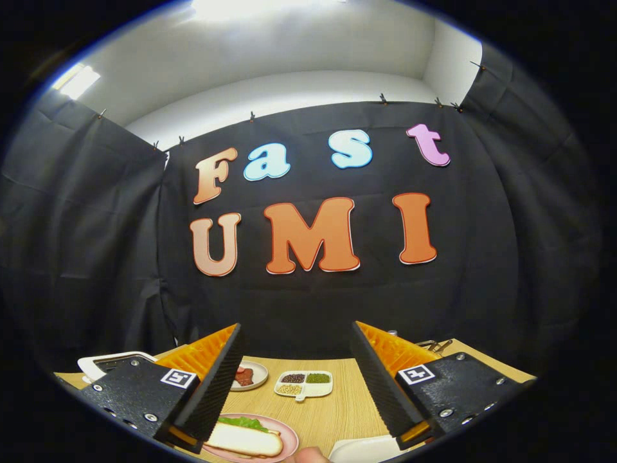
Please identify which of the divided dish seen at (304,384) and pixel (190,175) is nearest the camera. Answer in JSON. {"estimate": "divided dish seen at (304,384)"}
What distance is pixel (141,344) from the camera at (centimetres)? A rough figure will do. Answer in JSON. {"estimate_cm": 68}
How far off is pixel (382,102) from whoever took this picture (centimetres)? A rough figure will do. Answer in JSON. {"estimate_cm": 98}
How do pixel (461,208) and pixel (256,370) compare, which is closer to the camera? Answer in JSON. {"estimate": "pixel (256,370)"}
